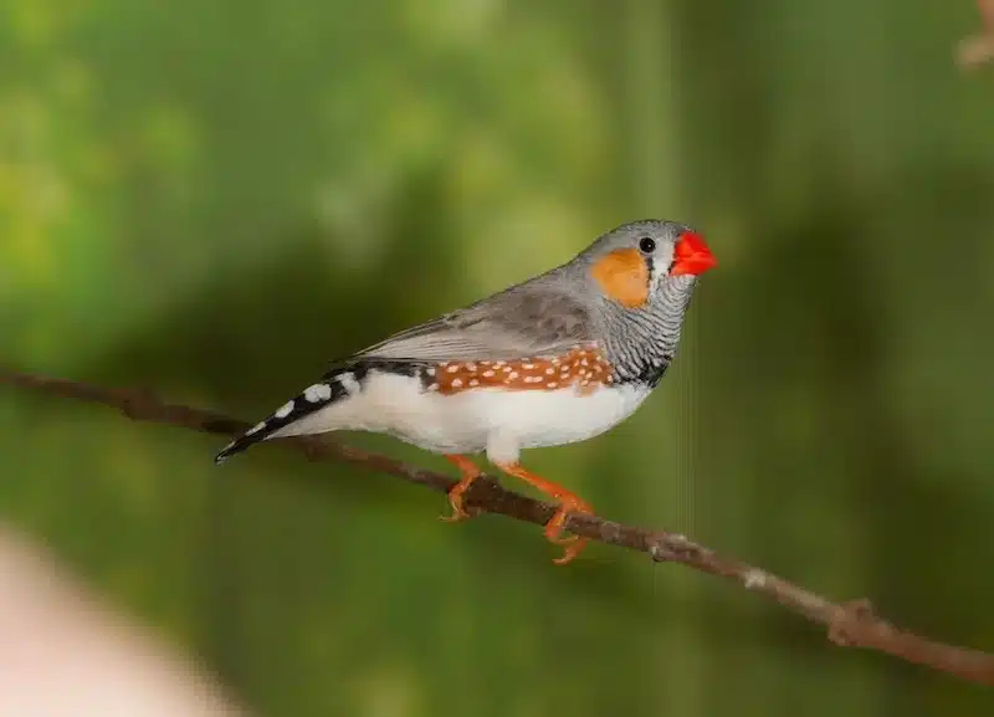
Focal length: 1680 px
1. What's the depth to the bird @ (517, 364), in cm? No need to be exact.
Roughly 32 cm from the viewpoint.
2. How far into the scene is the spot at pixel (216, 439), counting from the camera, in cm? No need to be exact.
I'd estimate 32 cm.
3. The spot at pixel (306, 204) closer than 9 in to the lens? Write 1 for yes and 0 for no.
0
